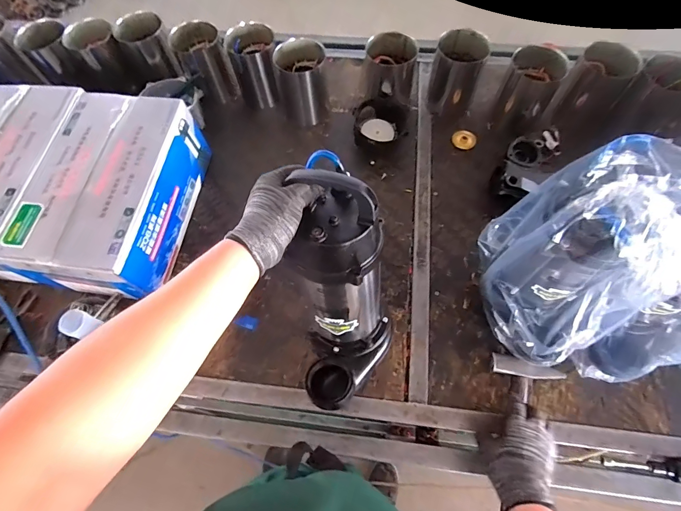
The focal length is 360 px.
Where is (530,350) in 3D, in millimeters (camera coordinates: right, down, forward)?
(316, 158, 605)

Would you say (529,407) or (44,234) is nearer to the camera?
(529,407)

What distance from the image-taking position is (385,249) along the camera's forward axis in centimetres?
80.6

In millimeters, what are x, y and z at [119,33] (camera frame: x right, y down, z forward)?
(-550, -554, 908)

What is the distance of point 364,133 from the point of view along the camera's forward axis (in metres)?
0.884

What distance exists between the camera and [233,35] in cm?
88.4

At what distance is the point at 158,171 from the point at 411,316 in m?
0.578

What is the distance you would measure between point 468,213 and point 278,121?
58.1cm

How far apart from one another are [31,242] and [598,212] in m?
0.870

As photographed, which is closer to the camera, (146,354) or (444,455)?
(146,354)

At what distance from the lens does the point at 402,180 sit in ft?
2.874

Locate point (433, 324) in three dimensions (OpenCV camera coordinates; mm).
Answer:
(185, 138, 727)

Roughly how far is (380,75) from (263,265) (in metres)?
0.685

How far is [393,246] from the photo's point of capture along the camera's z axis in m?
0.807

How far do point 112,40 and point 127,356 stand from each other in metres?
0.958

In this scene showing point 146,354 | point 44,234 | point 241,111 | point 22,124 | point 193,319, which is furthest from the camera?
point 241,111

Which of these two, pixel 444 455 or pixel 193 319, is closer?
pixel 193 319

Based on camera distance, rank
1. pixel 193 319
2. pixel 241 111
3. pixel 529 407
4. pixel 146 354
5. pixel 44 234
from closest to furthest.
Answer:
pixel 146 354, pixel 193 319, pixel 529 407, pixel 44 234, pixel 241 111

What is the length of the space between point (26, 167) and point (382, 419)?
2.732 ft

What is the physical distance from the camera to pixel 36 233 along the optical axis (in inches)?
25.44

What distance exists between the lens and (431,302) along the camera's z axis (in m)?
0.749

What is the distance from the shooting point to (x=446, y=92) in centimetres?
91.5

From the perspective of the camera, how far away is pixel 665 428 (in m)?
0.641
